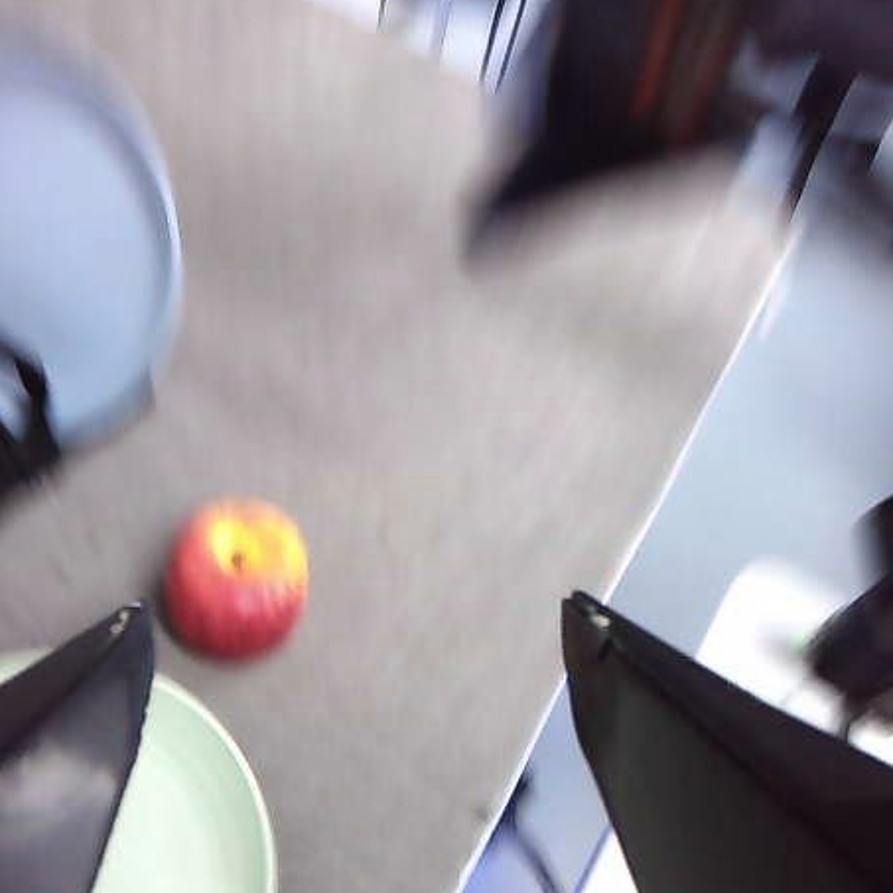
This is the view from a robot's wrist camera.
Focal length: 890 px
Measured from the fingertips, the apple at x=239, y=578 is 30.3 centimetres away.
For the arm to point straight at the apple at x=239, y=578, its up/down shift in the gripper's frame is 13.8 centimetres down.
